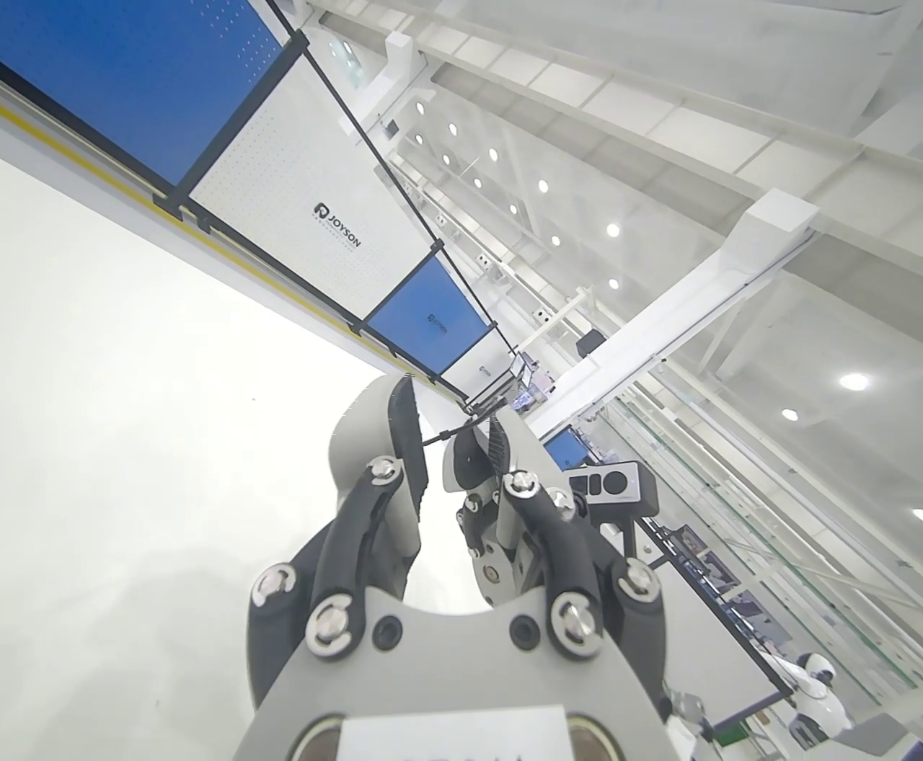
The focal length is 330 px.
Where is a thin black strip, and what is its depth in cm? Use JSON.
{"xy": [296, 46], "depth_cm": 137.3}
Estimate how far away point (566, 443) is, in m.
4.095
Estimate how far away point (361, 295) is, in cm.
265.9
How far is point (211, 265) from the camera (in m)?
1.688
